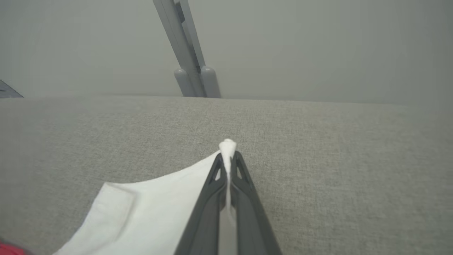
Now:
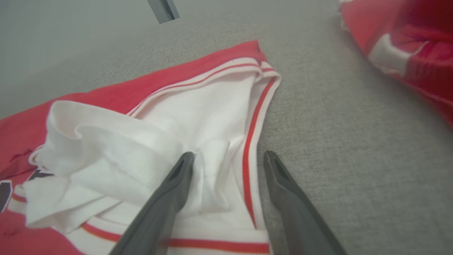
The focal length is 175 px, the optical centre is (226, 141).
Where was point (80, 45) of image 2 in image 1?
[91, 53]
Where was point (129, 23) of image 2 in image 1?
[150, 47]
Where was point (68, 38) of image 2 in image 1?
[78, 42]
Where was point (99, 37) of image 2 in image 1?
[113, 52]
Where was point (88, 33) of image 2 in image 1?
[101, 44]
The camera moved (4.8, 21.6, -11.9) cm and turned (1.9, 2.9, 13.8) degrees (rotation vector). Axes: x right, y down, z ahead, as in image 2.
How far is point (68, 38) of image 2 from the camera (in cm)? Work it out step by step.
Same point in image 1: (78, 42)
Lens distortion: too large to triangulate
Estimated depth ≈ 62.0 cm
